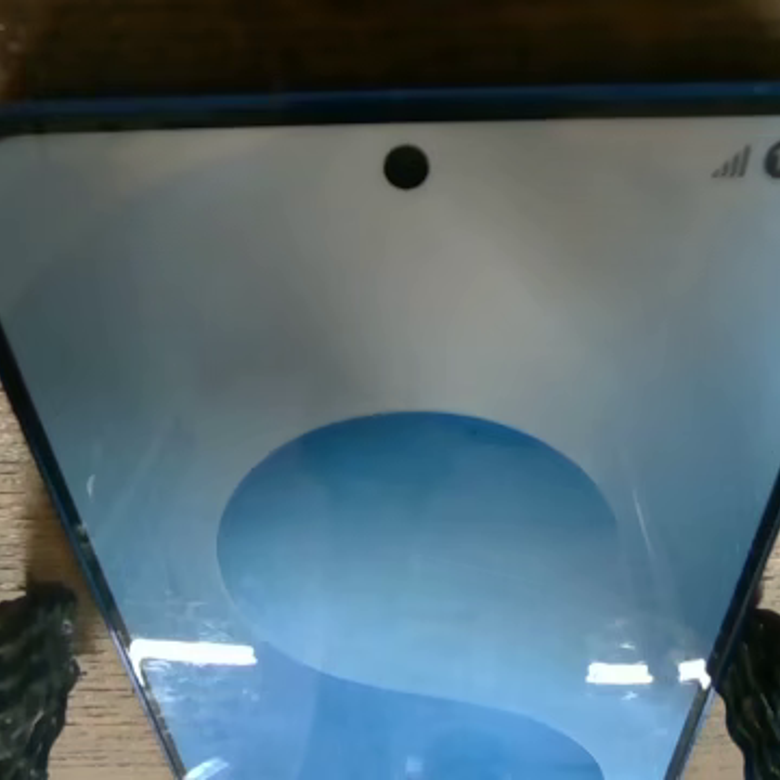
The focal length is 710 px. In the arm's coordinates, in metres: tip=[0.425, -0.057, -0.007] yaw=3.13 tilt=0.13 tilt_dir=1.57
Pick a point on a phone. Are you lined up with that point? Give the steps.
Phone: pixel (419, 336)
Spot straight below the gripper: (402, 639)
Offset right in the picture ≈ 0.002 m
Offset up in the picture ≈ 0.049 m
Picture right, in the arm's axes = (cos(yaw), sin(yaw)) = (cos(3.13), sin(3.13)) = (-1.000, 0.012)
Picture up, in the arm's axes = (-sin(yaw), cos(yaw)) = (-0.012, -1.000)
Move = offset right * picture right + offset up * picture up = 0.002 * (-1.000, 0.012) + 0.049 * (-0.012, -1.000) = (-0.003, -0.049) m
New position = tip + move = (0.425, -0.057) + (-0.003, -0.049) = (0.422, -0.106) m
Length of the move = sqrt((-0.003)^2 + (-0.049)^2) = 0.049 m
Lined up (within 0.02 m)? 0.049 >= 0.02, so no
